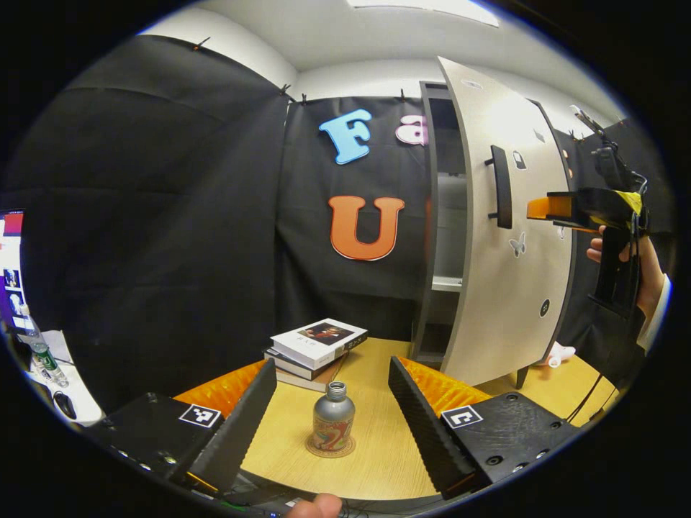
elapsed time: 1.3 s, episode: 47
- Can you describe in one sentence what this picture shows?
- A fisheye view shows two gripper jaws over a wooden table with a grey bottle, a stack of books and a cabinet, in front of black curtains with colourful letters.
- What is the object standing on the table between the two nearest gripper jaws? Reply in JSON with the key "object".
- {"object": "bottle"}
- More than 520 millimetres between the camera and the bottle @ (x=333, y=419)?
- No.
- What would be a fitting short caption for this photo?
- Gripper view of a tabletop workspace
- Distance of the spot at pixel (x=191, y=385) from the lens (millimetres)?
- About 634 millimetres from the camera.
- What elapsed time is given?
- 1.3 s
